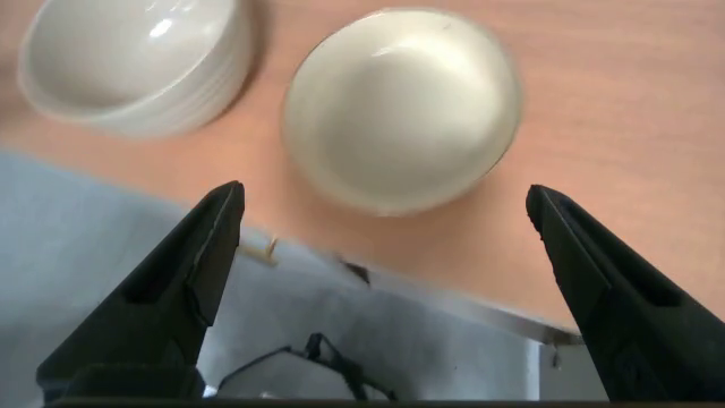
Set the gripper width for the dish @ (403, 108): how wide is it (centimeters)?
About 14.9 centimeters
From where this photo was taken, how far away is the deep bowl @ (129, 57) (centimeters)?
About 26.8 centimeters
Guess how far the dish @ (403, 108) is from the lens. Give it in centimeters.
About 25.3 centimeters
